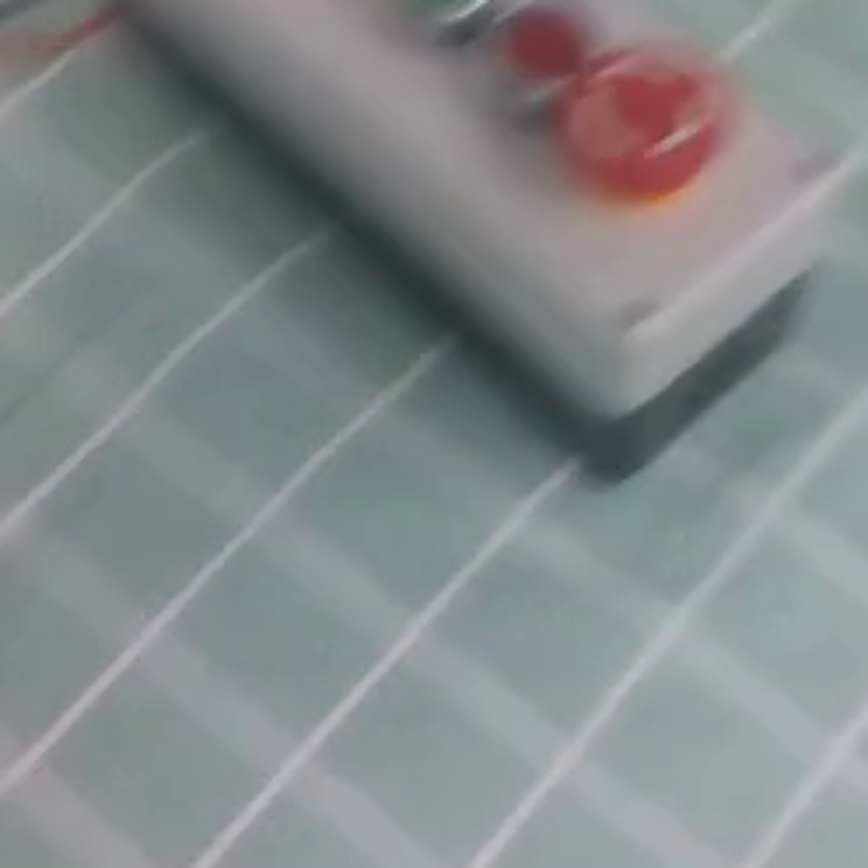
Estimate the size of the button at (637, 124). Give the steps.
Physical span ≈ 3.8 cm
Endpoints: (558, 124), (726, 124)
Span in pixels = 726 - 558 = 168 px
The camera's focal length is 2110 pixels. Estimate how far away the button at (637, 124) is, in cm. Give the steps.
Distance = focal length * physical span / span in pixels = 2110 * 3.8 / 168 = 47.7 cm
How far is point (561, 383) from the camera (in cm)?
49.9
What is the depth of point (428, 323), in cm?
53.1
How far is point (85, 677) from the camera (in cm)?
47.7
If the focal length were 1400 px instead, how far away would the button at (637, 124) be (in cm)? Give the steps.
Distance = focal length * physical span / span in pixels = 1400 * 3.8 / 168 = 31.7 cm
